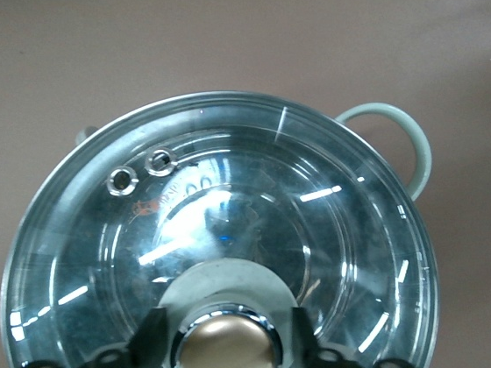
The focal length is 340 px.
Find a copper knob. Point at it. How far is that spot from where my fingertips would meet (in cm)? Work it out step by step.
Where the fingertips would meet: at (228, 324), depth ≈ 16.4 cm
Copper knob: at (226, 360), depth ≈ 13.6 cm
Ahead = object depth - fingertip depth = 13.6 - 16.4 = -2.8 cm
Right of the fingertips ≈ 0.1 cm
Down from the fingertips ≈ 0.4 cm
Straight-line distance = sqrt(ahead^2 + right^2 + down^2) = sqrt((-2.8)^2 + 0.1^2 + 0.4^2) = 2.8 cm
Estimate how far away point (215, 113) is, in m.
0.186
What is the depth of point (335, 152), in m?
0.194
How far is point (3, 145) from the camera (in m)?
0.307
